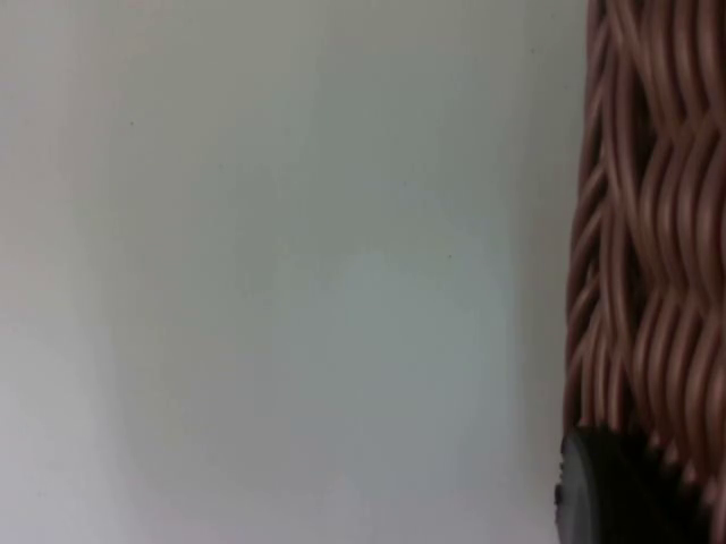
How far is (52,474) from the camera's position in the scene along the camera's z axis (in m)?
0.230

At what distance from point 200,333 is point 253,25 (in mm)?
101

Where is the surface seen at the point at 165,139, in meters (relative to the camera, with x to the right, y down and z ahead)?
(-0.065, -0.046, 0.224)

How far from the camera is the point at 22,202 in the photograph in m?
0.214

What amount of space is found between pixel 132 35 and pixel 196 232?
6.4cm

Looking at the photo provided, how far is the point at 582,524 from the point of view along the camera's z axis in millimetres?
112

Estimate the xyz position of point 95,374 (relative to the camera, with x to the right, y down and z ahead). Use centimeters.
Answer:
(-8.9, 3.0, 22.9)

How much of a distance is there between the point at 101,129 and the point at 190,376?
85mm

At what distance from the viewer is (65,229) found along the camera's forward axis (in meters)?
0.220

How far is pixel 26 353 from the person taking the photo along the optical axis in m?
0.222

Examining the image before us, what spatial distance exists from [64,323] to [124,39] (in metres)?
0.091

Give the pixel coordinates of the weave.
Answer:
[648, 227]

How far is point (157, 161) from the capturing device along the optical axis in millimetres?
225

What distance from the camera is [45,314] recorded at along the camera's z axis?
22.2 centimetres

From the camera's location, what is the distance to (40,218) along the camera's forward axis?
217 millimetres
